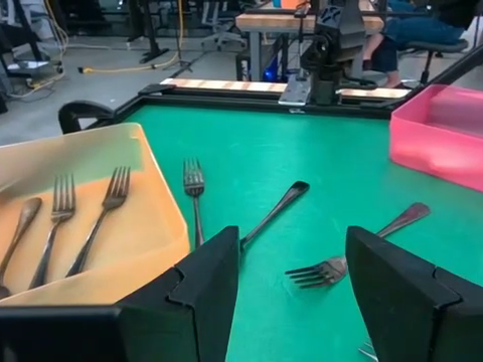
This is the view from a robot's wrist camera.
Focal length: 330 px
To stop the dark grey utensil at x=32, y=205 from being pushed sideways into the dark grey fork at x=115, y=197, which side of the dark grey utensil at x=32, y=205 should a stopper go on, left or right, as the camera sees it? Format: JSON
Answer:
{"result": "right"}
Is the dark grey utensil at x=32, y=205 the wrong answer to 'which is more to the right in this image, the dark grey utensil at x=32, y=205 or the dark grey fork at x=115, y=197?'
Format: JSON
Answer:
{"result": "yes"}
